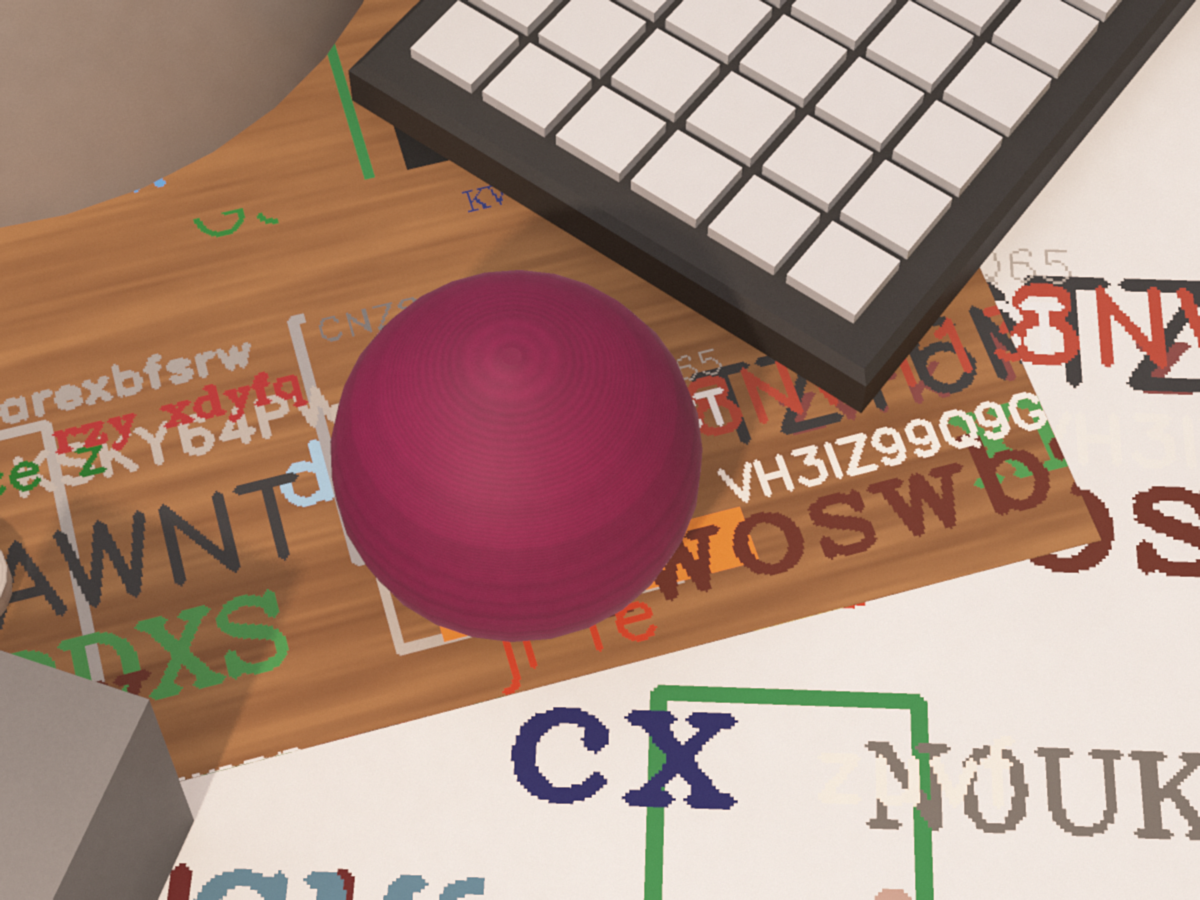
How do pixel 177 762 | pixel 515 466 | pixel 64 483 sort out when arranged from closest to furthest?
pixel 515 466, pixel 177 762, pixel 64 483

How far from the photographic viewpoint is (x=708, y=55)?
1.689 feet

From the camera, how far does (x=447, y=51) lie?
0.511m

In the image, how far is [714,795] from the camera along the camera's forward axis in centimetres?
44.6

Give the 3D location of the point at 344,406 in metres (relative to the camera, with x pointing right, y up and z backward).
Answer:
(-0.045, 0.008, -0.431)

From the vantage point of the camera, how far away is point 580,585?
421 millimetres

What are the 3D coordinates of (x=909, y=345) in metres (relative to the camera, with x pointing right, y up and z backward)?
(0.061, 0.021, -0.488)

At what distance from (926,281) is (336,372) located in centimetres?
11.9

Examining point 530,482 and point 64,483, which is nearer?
point 530,482

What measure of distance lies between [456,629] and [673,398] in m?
0.056

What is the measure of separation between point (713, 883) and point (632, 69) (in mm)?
172

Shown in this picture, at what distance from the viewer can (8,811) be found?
0.388 meters

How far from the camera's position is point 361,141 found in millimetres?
521

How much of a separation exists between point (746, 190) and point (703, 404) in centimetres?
4.4

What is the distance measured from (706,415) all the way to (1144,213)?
10.5 centimetres

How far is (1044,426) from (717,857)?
0.112 metres

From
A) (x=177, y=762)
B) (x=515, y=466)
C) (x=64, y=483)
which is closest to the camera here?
(x=515, y=466)

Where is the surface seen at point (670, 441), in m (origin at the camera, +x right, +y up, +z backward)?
(0.012, 0.001, -0.424)

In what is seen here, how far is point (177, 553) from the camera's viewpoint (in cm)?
47.1

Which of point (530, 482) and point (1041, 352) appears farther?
point (1041, 352)

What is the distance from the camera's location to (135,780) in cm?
40.4

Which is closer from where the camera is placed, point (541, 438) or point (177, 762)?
point (541, 438)

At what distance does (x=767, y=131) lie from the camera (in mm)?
501
